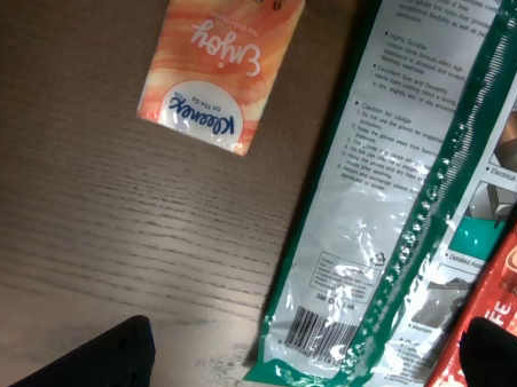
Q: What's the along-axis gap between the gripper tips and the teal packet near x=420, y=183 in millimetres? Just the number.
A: 102
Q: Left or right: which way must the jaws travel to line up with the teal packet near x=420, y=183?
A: right
